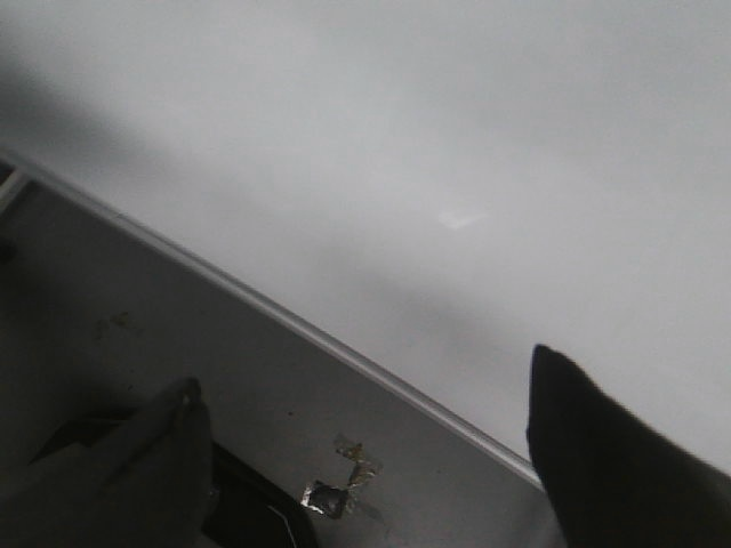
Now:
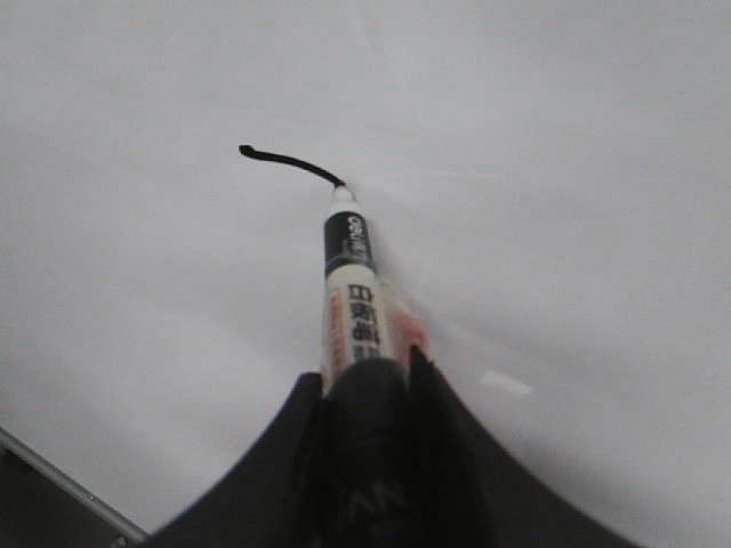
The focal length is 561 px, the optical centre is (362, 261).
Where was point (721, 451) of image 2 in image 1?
[708, 81]
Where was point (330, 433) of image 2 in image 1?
on the gripper
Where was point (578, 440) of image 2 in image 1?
[598, 86]
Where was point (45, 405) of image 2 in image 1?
[91, 118]
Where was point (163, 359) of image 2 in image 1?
[227, 51]
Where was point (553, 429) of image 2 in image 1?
[579, 79]
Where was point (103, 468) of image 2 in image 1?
[146, 180]
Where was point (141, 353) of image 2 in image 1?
[204, 47]
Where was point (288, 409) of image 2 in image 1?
on the gripper
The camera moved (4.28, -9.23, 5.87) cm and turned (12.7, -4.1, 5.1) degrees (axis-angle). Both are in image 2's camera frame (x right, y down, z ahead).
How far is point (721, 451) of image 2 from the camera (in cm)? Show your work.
Match in image 1: (708, 81)
Lens distortion: small
Corrected for the turn = (708, 81) rotated by (-12.7, 4.1, -5.1) degrees = (734, 175)
Disparity in y = 175 - 451 = -276 px
Pixels from centre = 175 - 261 = -86 px
Depth = (focal length * move down - pixels from centre * move ahead) / disparity = (561 * (-9.23) - (-86) * 5.87) / (-276) = (-5178.03 - (-504.82)) / (-276) = -4673.21 / (-276) = 16.9 cm
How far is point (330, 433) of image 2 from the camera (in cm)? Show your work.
Match in image 1: it moves with the camera, so can't triangulate
Depth by eye ~ 8.9 cm
